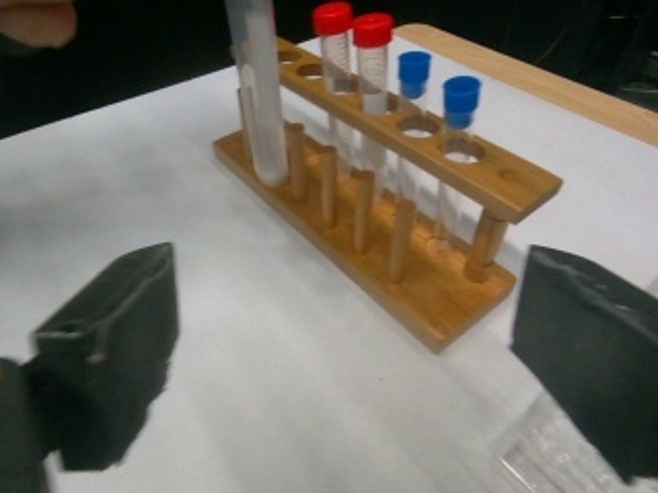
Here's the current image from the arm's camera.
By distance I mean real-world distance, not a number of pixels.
The distance from point (434, 309) to point (272, 229) is 125 mm.
Relative to the camera, the wooden rack at (406, 243) sits at a depth of 237 mm.
The scene depth at point (272, 229) is 312 mm.
The distance from the camera to point (313, 200) comes out to 310 mm.
From where the picture was taken, point (373, 261) is about 271 mm away.
Looking through the camera, point (640, 52) is about 1495 mm away.
The direct distance between the wooden rack at (406, 243) and point (313, 200) works out to 94 mm.
